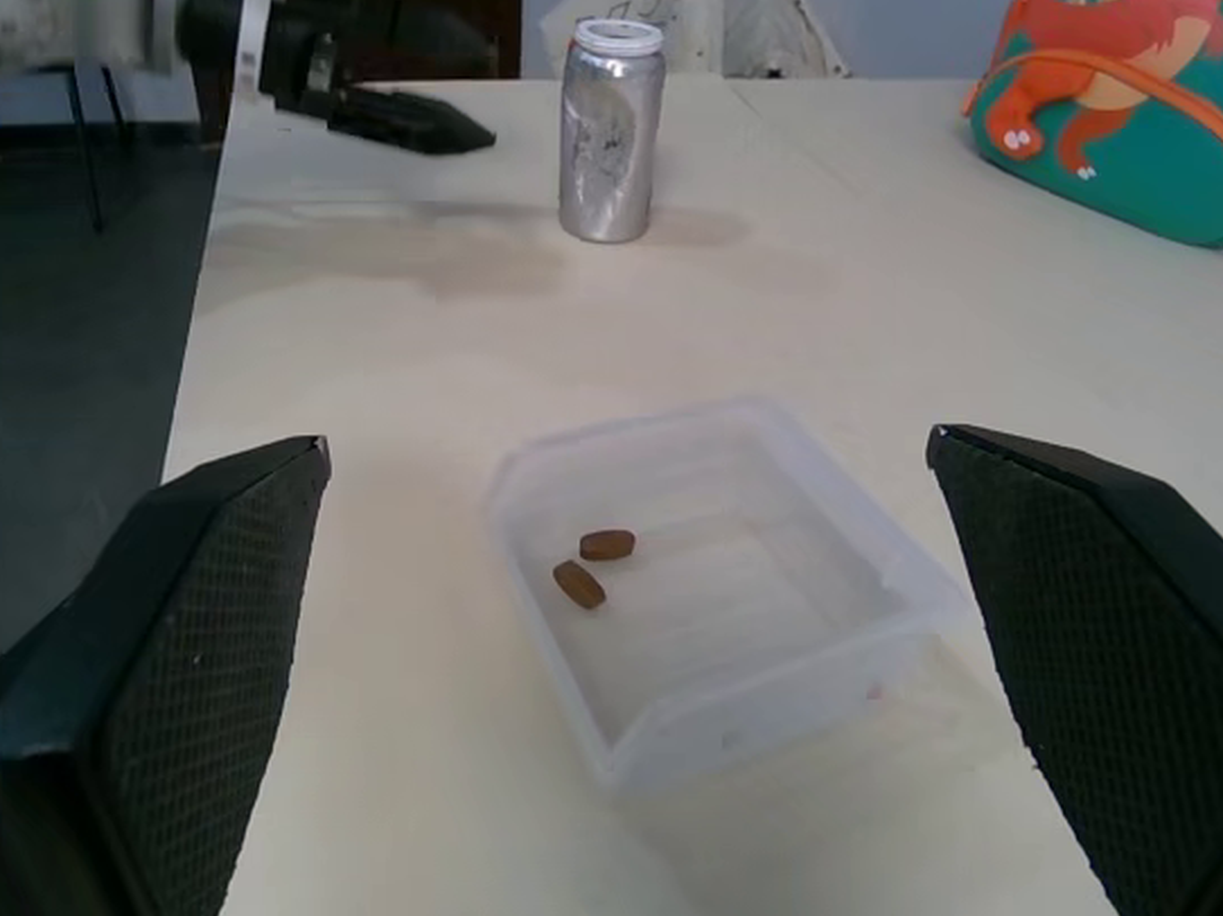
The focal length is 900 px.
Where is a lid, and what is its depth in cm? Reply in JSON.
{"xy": [603, 37], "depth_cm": 44.5}
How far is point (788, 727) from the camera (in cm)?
24.6
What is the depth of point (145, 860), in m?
0.060
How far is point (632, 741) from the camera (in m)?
0.214
